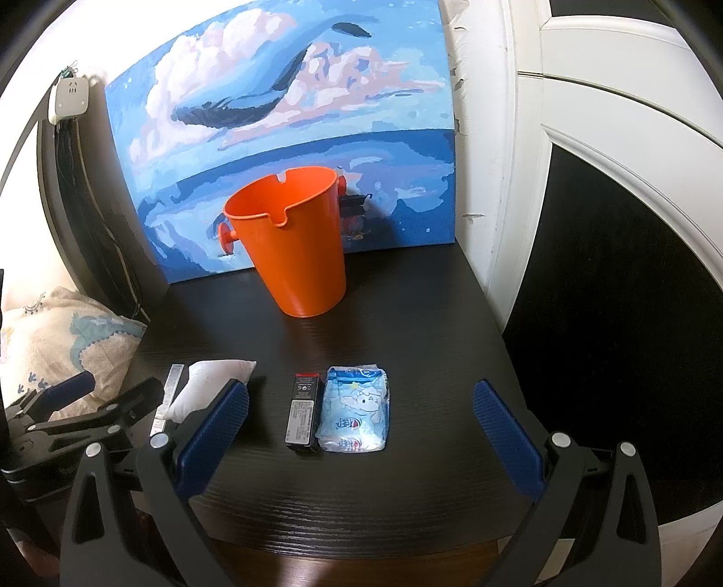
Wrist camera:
The spot at pixel (248, 487) sits 18.9 cm from the camera.
The image puts the spot at pixel (231, 364) at a depth of 24.3 cm.
The real-world distance between the spot at pixel (401, 77) and the spot at pixel (248, 487) is approximately 44.9 cm.
The depth of the spot at pixel (237, 306) is 35.3 cm.
